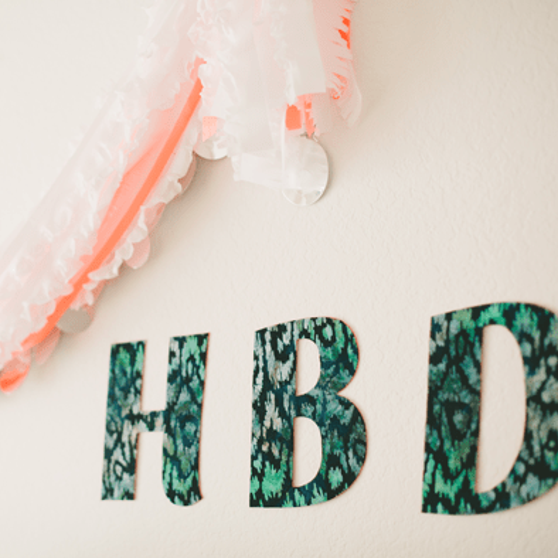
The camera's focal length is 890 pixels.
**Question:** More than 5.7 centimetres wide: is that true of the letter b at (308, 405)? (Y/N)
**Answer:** Y.

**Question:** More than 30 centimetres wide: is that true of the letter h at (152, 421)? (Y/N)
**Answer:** N.

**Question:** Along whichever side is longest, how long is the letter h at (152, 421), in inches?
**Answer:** Roughly 8.1 inches.

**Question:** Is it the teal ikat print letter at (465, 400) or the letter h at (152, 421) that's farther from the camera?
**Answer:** The letter h is farther.

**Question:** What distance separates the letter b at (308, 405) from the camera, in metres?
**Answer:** Its depth is about 0.982 metres.

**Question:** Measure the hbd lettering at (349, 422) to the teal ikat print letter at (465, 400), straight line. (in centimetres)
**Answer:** Straight line: 12.7 centimetres.

